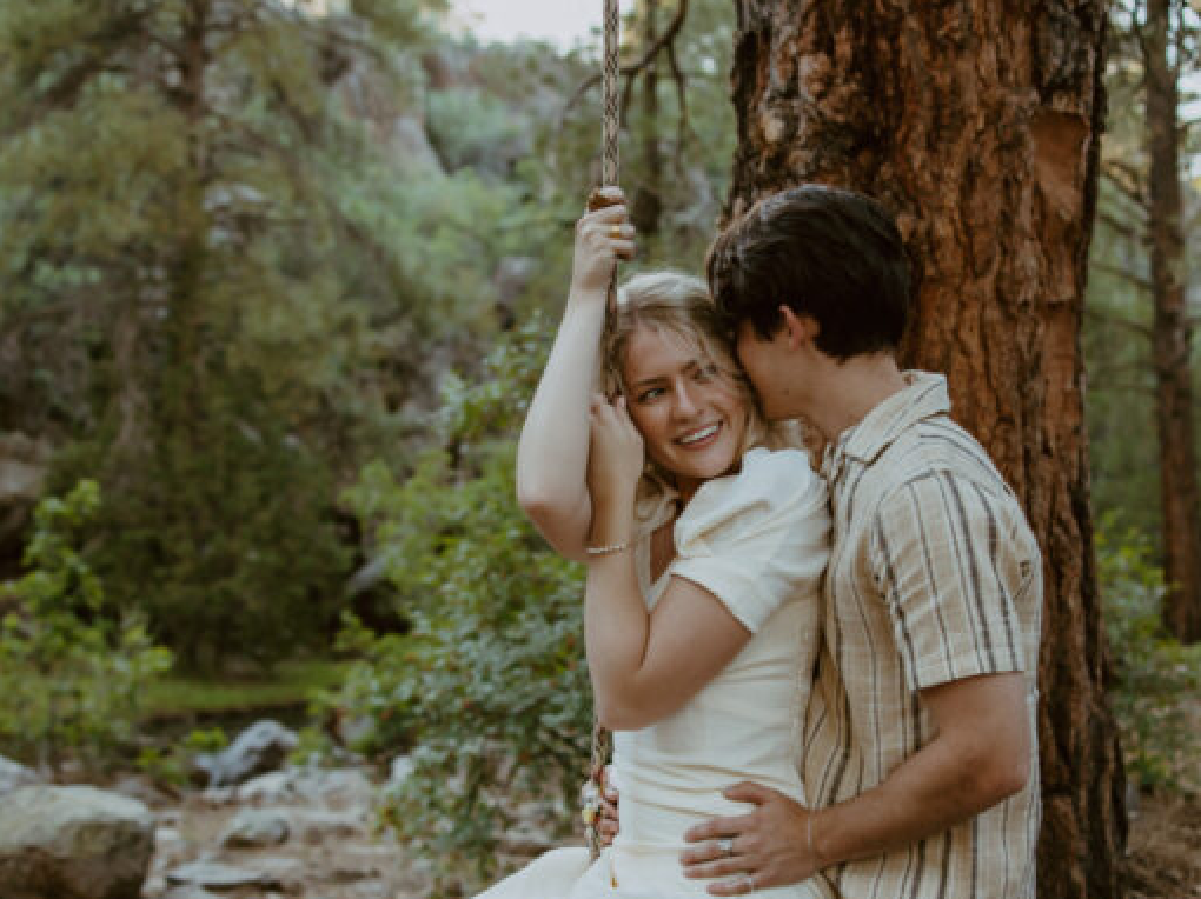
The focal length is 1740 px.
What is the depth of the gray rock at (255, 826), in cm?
901.6
